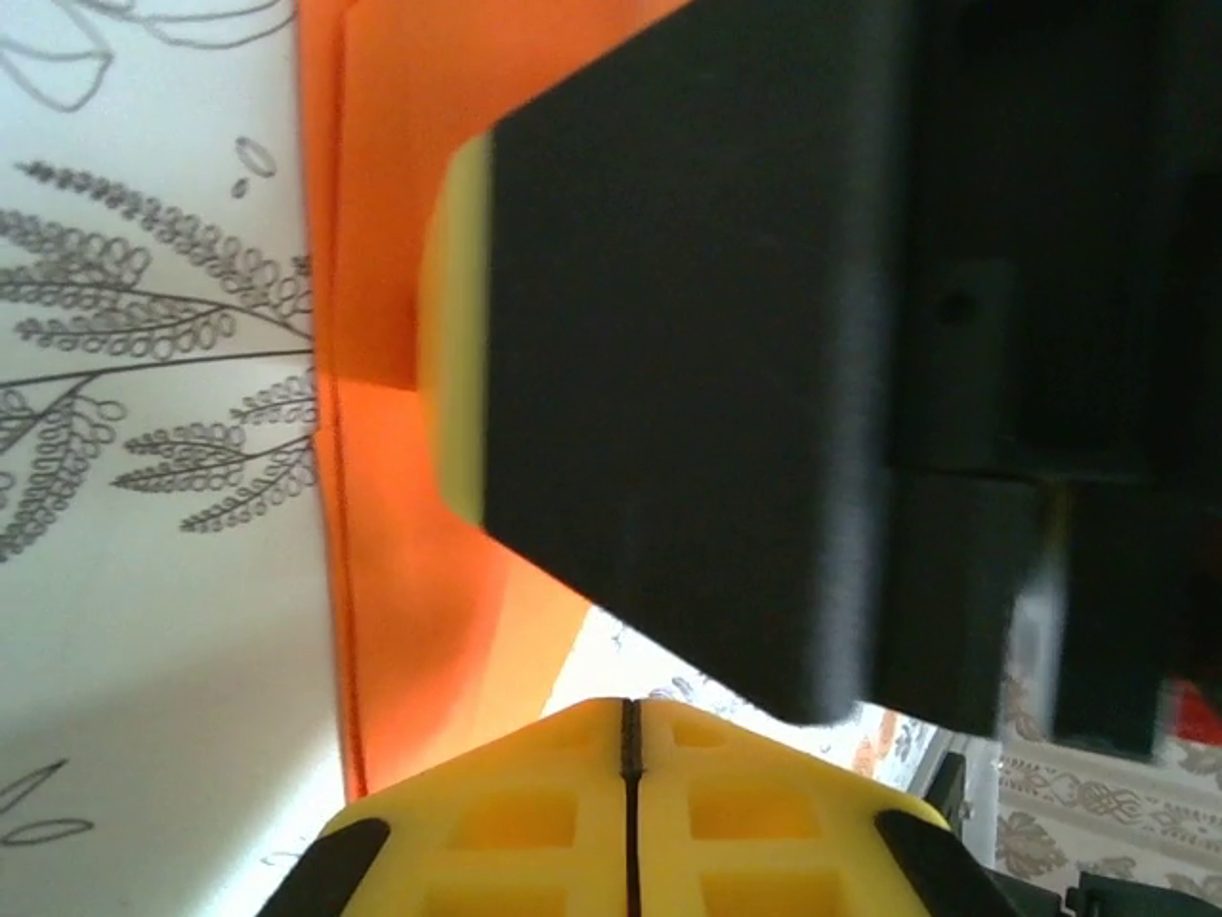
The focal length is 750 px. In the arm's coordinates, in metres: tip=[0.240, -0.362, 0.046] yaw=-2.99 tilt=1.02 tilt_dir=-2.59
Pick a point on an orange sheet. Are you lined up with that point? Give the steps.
Orange sheet: pixel (455, 635)
Spot straight below the gripper: (461, 680)
Offset right in the picture ≈ -0.001 m
Offset up in the picture ≈ 0.007 m
Picture right, in the arm's axes = (cos(yaw), sin(yaw)) = (cos(-2.99), sin(-2.99)) = (-0.989, -0.151)
Picture up, in the arm's axes = (-sin(yaw), cos(yaw)) = (0.151, -0.989)
Move = offset right × picture right + offset up × picture up = -0.001 × (-0.989, -0.151) + 0.007 × (0.151, -0.989) = (0.002, -0.007) m
New position = tip + move = (0.240, -0.362) + (0.002, -0.007) = (0.242, -0.369) m
Length of the move = √(0.002² + (-0.007)²) = 0.007 m
Lined up (within 0.02 m)? 0.007 < 0.02, so yes
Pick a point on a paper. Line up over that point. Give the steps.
Paper: pixel (172, 749)
Spot straight below the gripper: (461, 680)
Offset right in the picture ≈ -0.040 m
Offset up in the picture ≈ 0.006 m (measured parallel to the ground, though from here the point appears below the landing spot)
Picture right, in the arm's axes = (cos(yaw), sin(yaw)) = (cos(-2.99), sin(-2.99)) = (-0.989, -0.151)
Picture up, in the arm's axes = (-sin(yaw), cos(yaw)) = (0.151, -0.989)
Move = offset right × picture right + offset up × picture up = -0.040 × (-0.989, -0.151) + 0.006 × (0.151, -0.989) = (0.040, 0.000) m
New position = tip + move = (0.240, -0.362) + (0.040, 0.000) = (0.280, -0.362) m
Length of the move = √(0.040² + 0.000²) = 0.040 m
Lined up before the move (within 0.02 m)? 0.040 ≥ 0.02, so no
